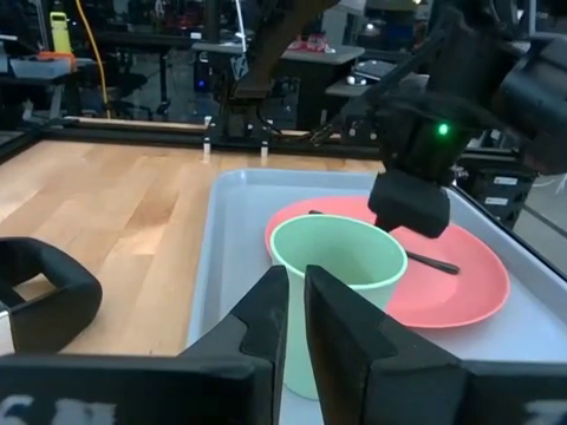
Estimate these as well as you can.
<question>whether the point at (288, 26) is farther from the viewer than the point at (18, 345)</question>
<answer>yes</answer>
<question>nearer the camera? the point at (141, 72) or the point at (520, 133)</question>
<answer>the point at (520, 133)</answer>
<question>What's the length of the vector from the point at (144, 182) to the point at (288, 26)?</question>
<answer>about 0.31 metres</answer>
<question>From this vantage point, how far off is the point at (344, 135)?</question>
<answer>about 0.81 metres</answer>
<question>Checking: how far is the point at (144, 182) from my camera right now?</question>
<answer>about 0.57 metres</answer>
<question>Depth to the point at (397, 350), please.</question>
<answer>about 0.06 metres</answer>
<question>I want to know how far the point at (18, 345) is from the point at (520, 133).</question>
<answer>about 0.38 metres</answer>
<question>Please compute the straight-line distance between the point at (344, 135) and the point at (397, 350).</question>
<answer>about 0.78 metres</answer>
